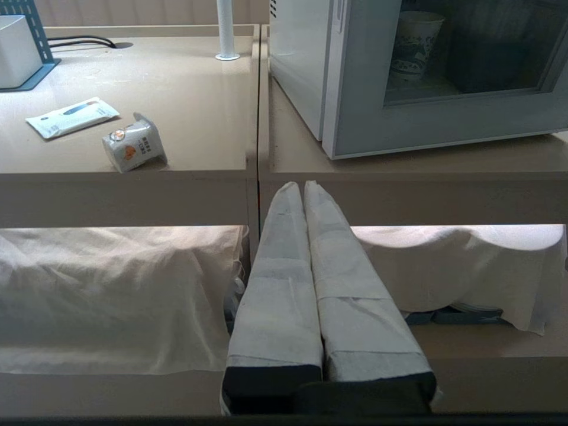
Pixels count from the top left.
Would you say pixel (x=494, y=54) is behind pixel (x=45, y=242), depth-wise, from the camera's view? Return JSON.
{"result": false}
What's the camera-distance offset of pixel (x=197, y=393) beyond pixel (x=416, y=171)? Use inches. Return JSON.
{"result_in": 14.7}
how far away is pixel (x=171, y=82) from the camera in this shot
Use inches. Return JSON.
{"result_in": 30.2}
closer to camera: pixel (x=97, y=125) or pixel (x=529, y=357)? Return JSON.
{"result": "pixel (x=97, y=125)"}
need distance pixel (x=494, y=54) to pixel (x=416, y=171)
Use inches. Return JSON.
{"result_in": 8.1}
